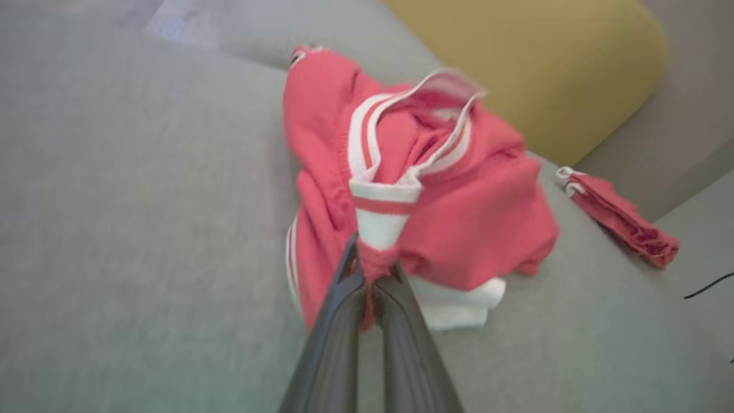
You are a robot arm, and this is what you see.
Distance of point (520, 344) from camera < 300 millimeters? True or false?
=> true
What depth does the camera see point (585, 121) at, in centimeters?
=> 66.2 centimeters
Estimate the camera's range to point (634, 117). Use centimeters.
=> 68.6 centimeters
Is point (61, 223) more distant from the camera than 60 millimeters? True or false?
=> true
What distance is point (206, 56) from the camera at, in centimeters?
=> 23.1 centimeters
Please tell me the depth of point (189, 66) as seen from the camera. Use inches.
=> 8.1 inches
